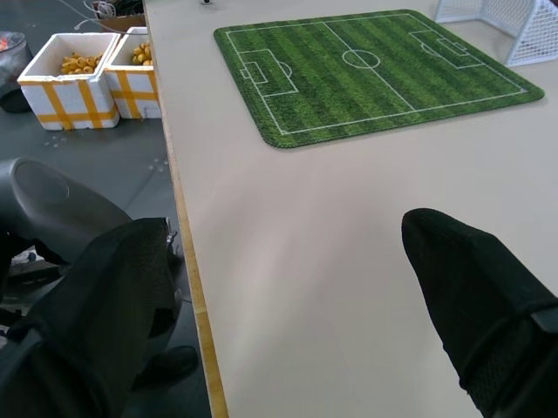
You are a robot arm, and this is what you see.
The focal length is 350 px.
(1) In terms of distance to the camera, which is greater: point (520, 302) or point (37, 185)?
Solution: Point (37, 185), it's more distant.
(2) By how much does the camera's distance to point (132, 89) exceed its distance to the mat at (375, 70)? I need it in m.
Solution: 1.047 meters.
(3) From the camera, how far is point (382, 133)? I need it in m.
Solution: It's roughly 0.237 meters from the lens.
